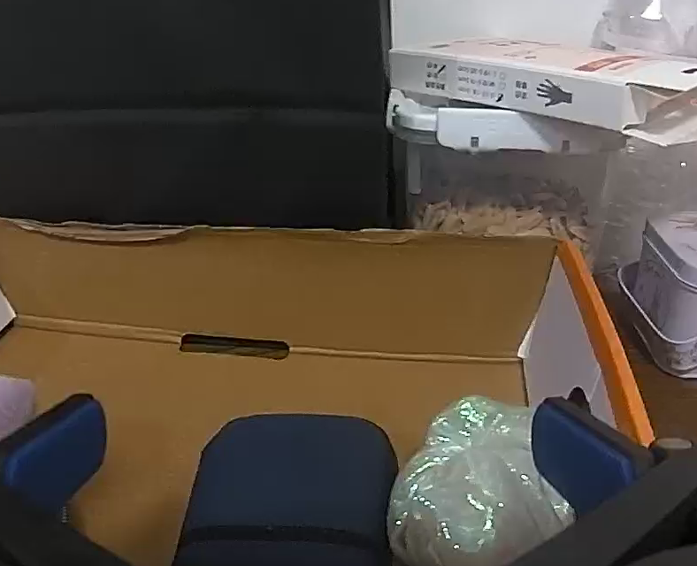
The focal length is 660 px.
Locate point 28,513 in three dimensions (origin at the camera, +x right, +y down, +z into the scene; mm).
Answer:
(-38, 28, 69)

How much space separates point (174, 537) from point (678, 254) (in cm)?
26.4

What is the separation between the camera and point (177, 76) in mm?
294

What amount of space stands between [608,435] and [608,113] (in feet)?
0.60

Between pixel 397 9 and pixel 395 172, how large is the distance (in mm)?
134

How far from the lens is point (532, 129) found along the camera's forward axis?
282 millimetres

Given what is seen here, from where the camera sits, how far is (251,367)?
0.33 metres

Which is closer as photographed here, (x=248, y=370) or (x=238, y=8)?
(x=238, y=8)

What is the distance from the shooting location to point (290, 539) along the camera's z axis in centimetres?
19.2

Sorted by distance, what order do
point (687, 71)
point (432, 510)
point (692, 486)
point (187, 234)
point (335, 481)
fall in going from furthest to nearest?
point (187, 234), point (687, 71), point (335, 481), point (432, 510), point (692, 486)

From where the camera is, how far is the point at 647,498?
0.245ft

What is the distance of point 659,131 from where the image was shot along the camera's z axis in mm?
246

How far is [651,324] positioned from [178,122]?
0.866ft

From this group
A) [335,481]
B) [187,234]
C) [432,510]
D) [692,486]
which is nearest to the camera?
[692,486]

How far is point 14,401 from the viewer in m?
0.23

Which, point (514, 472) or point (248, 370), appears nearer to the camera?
point (514, 472)

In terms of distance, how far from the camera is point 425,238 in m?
0.30

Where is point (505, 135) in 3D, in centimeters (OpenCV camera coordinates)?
(7.1, -6.6, 28.6)

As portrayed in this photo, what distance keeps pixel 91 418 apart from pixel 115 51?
231mm

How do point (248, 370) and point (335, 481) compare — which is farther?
point (248, 370)

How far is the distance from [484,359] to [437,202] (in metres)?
0.08

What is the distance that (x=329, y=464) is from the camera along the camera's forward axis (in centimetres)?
22.7

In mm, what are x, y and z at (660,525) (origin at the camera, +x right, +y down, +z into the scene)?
(38, 30, 70)
